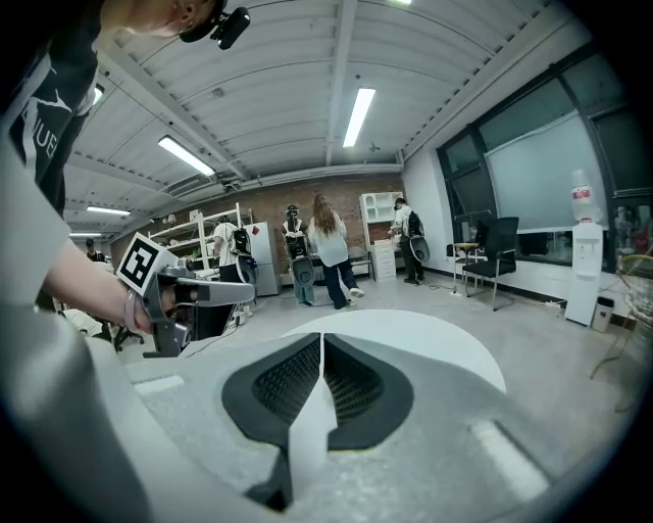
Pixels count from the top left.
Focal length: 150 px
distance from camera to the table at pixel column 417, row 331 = 0.35 meters.
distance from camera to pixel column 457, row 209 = 2.32 meters.
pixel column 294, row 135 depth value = 2.24 meters.
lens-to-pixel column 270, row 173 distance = 3.39 meters.
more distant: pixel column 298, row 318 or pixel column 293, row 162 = Pixel column 293, row 162.
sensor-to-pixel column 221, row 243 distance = 1.77 meters.
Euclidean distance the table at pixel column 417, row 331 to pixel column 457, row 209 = 3.20 meters.
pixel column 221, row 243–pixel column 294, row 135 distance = 2.13 meters.
